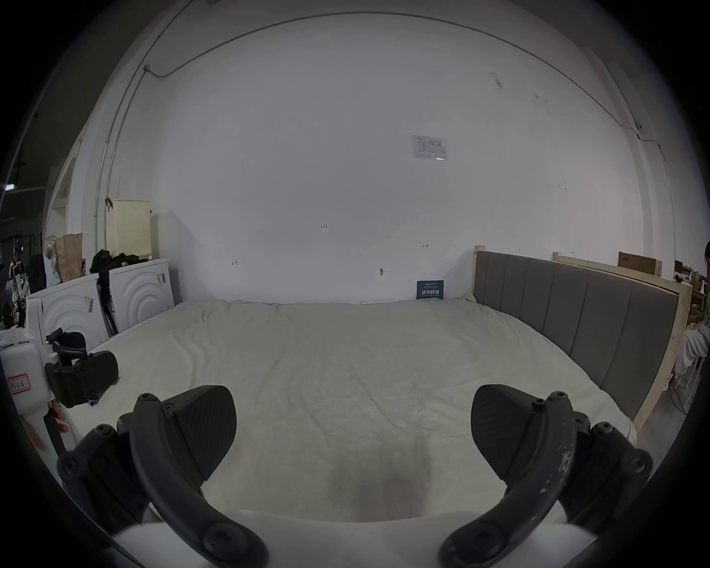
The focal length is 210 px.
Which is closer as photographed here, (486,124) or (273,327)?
(273,327)

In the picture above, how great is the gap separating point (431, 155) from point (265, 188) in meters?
1.075

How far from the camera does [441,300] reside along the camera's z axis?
3.878ft

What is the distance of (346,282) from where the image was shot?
127.7cm

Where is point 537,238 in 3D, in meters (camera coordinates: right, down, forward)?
(1.369, -0.344, 1.157)

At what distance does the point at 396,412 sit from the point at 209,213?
161.1 centimetres

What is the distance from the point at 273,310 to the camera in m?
1.086

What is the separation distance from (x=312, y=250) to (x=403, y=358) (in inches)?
34.38

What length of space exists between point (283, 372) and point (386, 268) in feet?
2.889

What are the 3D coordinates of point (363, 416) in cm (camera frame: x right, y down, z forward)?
(1.8, 28.4, 39.5)

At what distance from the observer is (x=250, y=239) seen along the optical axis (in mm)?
1246

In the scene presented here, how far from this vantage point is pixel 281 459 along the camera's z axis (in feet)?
0.907

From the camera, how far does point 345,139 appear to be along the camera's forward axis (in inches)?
43.33

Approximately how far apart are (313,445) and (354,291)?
1.004m

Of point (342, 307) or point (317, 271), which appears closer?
point (342, 307)

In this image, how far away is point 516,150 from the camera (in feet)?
3.378

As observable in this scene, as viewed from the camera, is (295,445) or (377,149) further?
(377,149)

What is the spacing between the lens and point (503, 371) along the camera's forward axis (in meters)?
0.461

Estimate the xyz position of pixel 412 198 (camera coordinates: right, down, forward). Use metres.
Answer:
(0.342, -0.518, 1.164)

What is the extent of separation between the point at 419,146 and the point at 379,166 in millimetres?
300

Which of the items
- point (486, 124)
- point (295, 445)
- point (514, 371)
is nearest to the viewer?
point (295, 445)

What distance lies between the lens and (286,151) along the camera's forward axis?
1.123 metres

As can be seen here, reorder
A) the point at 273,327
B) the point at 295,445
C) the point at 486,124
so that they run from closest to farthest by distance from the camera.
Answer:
the point at 295,445 → the point at 273,327 → the point at 486,124
